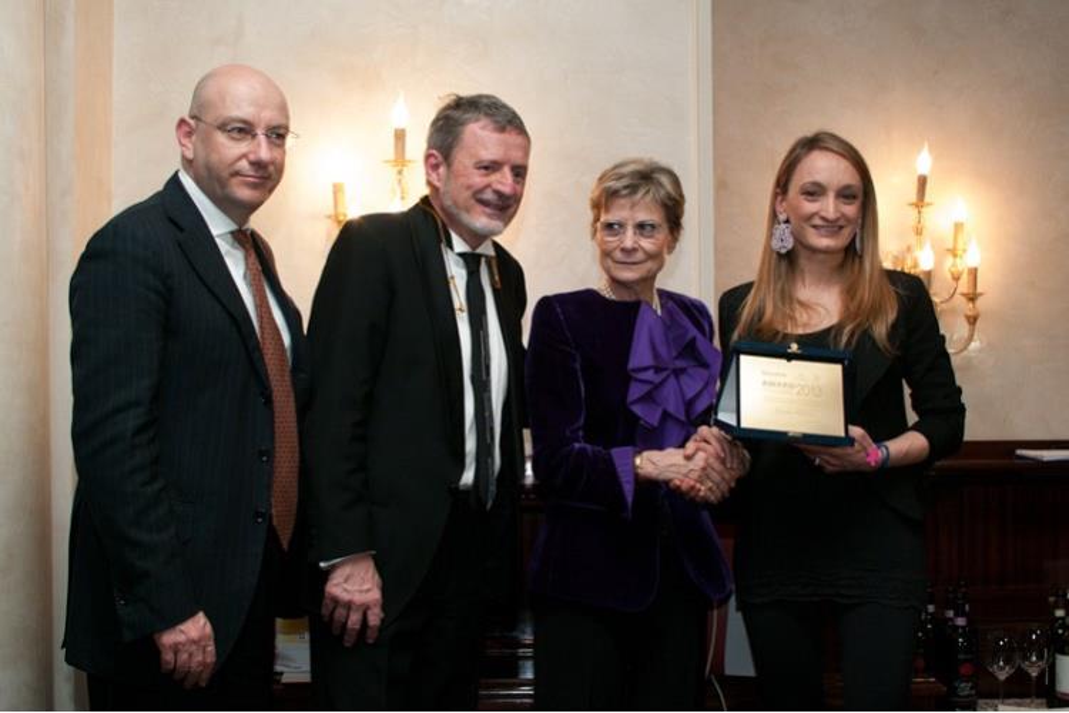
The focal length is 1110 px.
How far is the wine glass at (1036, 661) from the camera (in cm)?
397.3
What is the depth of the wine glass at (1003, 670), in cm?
395.9
